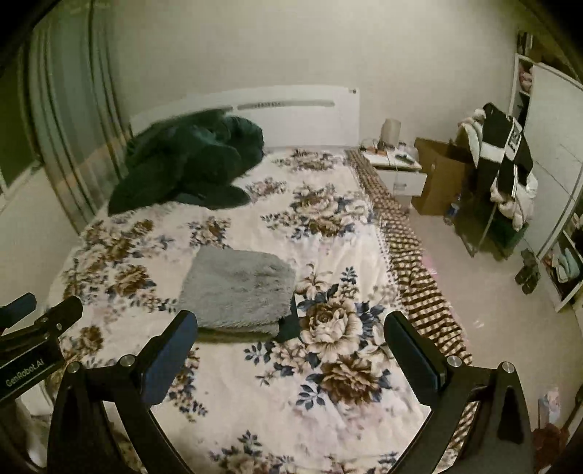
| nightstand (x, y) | (399, 168) |
